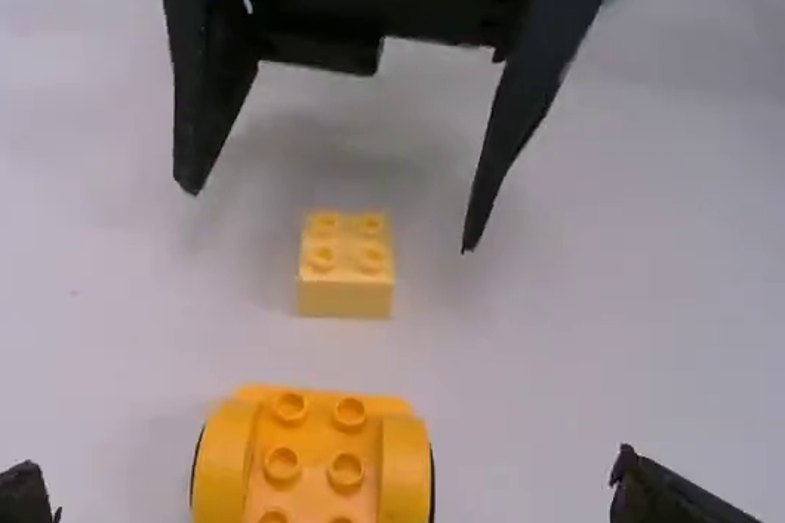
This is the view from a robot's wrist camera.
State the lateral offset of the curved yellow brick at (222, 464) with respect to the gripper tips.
1.0 inches left
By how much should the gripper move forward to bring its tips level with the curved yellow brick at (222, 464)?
Roughly 1.3 inches
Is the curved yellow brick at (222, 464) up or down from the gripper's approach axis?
Down
